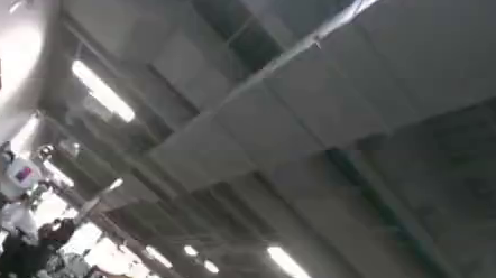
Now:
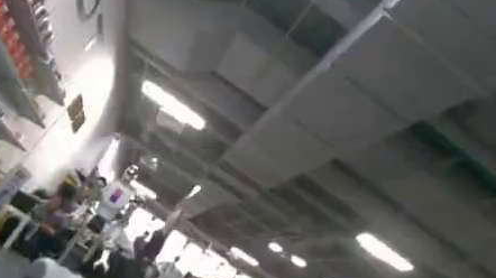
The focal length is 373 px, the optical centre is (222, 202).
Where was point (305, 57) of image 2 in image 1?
[241, 69]
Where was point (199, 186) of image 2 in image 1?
[121, 180]
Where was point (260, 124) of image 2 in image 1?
[189, 126]
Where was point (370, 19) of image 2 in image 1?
[303, 44]
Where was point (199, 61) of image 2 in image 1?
[136, 50]
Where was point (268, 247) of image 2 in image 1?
[184, 249]
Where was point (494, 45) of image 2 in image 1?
[401, 89]
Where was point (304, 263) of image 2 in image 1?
[216, 270]
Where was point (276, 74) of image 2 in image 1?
[211, 79]
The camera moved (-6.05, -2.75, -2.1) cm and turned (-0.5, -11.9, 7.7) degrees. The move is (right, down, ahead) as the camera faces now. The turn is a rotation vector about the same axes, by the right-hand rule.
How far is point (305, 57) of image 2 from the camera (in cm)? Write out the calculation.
In image 1: (241, 69)
Lens distortion: small
Corrected for the turn = (241, 69) rotated by (0.5, 11.9, -7.7) degrees = (301, 55)
Shift in x = 301 − 305 = -4 px, too small to triangulate
Depth ≈ 449.3 cm
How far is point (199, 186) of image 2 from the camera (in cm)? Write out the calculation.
In image 1: (121, 180)
Lens distortion: small
Corrected for the turn = (121, 180) rotated by (0.5, 11.9, -7.7) degrees = (198, 186)
Shift in x = 198 − 199 = -1 px, too small to triangulate
Depth ≈ 926.9 cm
